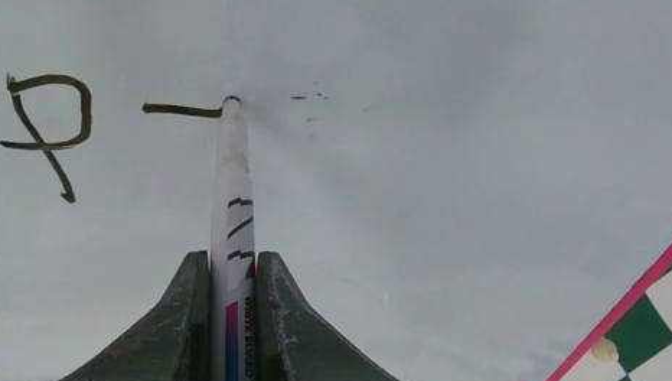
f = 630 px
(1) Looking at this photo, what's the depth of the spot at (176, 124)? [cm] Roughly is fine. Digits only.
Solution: 18
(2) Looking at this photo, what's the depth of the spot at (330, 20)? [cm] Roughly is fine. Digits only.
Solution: 16
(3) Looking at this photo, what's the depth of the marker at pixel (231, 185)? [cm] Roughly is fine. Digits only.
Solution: 15
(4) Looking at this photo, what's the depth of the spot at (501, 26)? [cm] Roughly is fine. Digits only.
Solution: 17
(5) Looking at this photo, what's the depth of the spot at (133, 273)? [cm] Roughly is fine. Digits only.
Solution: 24
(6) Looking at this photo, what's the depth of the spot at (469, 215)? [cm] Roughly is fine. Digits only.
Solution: 23
